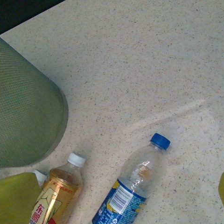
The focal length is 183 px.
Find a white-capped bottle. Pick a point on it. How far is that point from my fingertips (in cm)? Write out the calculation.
Where the fingertips would meet: pixel (127, 181), depth ≈ 9.3 cm
White-capped bottle: pixel (61, 191), depth ≈ 29.4 cm
Forward = object depth - fingertip depth = 29.4 - 9.3 = 20.1 cm
Right of the fingertips ≈ -10.4 cm
Down from the fingertips ≈ 9.1 cm
Total distance = √(forward² + right² + down²) = √(20.1² + (-10.4)² + 9.1²) = 24.4 cm
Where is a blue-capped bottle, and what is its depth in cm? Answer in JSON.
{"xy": [134, 182], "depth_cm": 27.2}
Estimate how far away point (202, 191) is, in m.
0.292
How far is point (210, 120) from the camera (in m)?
0.319
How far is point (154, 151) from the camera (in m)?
0.283
